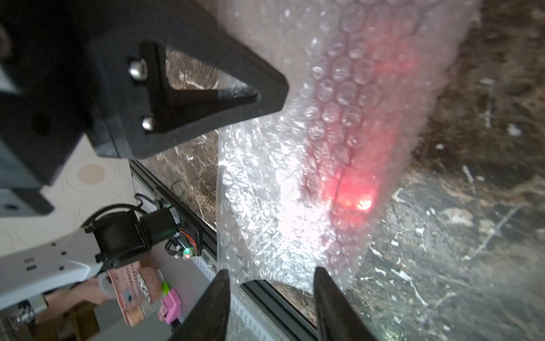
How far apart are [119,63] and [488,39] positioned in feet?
0.549

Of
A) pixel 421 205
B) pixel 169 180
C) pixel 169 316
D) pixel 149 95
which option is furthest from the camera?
pixel 169 316

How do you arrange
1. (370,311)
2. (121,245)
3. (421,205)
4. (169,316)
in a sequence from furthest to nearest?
1. (169,316)
2. (121,245)
3. (370,311)
4. (421,205)

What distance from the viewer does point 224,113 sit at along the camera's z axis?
95 mm

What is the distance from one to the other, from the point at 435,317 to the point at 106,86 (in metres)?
0.237

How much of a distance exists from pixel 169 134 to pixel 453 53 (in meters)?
0.156

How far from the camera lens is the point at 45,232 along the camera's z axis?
19.81 inches

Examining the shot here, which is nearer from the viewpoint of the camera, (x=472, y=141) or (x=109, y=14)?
(x=109, y=14)

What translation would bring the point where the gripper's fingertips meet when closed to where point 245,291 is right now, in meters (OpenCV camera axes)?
(-0.043, 0.136, 0.218)

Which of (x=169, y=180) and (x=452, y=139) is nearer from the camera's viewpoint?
(x=452, y=139)

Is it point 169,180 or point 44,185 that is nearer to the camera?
point 44,185

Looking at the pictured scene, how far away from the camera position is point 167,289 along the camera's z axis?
637 millimetres

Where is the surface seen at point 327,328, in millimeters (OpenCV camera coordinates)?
(23, 60, 78)

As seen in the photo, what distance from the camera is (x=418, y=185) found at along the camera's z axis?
0.433 ft

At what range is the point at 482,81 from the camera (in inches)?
4.04

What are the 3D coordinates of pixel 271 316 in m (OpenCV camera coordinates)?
(0.000, 0.202, 0.282)

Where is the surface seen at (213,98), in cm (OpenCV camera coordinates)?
(-3.1, -3.5, 10.2)

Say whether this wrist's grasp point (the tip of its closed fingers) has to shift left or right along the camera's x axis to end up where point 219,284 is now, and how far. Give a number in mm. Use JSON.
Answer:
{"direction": "left", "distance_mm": 23}

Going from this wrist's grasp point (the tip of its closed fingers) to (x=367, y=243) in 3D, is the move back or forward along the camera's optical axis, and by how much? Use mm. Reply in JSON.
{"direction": "forward", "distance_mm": 70}

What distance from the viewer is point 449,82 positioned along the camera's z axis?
11.1 centimetres

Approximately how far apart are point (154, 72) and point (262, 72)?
44mm

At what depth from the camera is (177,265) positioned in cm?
52.9

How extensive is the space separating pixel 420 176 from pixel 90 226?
451 mm

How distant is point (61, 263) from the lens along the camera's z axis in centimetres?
26.8

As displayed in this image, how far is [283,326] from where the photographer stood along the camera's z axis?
270mm

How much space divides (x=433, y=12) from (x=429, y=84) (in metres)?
0.036

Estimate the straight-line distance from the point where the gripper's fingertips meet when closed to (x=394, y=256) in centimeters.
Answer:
11.5
